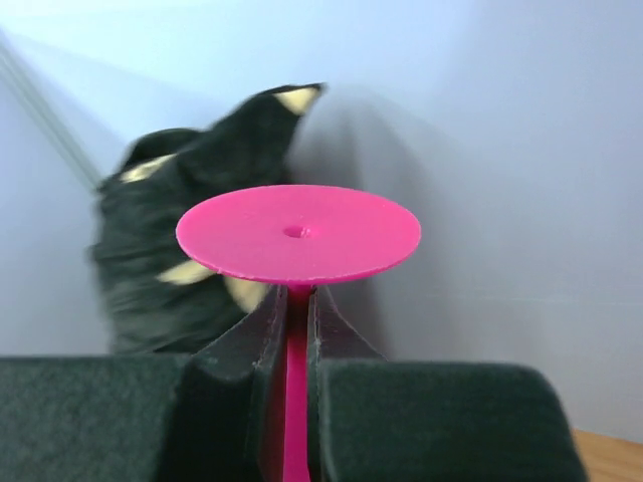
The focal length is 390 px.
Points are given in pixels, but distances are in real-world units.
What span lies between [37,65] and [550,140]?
0.92 meters

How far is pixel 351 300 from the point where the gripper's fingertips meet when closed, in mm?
520

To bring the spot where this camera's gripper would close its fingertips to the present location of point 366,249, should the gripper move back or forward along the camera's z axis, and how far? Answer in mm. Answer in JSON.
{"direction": "back", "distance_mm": 41}

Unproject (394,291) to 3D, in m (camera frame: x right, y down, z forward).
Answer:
(0.114, 0.080, 0.586)

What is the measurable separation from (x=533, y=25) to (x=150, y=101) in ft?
1.84

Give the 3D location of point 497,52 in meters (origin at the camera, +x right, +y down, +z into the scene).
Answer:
(0.155, -0.161, 0.335)

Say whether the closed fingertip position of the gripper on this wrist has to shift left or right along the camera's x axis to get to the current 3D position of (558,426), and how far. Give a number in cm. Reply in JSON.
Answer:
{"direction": "right", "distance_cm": 2.6}

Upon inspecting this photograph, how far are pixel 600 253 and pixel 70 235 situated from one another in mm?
948

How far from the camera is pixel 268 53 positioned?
1.519 ft

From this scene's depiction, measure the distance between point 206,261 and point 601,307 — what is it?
1.527ft

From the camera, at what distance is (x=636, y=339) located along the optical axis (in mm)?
417

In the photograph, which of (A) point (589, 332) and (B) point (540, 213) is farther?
(A) point (589, 332)

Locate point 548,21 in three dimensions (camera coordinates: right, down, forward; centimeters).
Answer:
(18.1, -17.1, 30.4)

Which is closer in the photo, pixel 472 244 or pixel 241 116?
pixel 241 116

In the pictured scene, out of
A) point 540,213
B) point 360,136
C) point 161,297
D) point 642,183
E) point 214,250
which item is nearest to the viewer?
point 214,250

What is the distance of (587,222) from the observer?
1.230 feet

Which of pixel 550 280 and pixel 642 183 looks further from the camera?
pixel 550 280

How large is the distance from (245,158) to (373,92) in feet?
0.51

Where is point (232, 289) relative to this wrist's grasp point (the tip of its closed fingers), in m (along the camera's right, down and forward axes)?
(-0.088, 0.037, 0.281)

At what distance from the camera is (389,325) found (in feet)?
2.10

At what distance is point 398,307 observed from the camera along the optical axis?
0.60m

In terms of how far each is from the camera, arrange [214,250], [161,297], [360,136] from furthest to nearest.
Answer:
[360,136], [161,297], [214,250]

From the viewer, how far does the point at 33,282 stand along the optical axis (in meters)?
0.80

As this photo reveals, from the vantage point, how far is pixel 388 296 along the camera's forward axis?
599 mm

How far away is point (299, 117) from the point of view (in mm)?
401

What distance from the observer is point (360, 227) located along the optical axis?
121 mm

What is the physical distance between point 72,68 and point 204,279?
0.57 metres
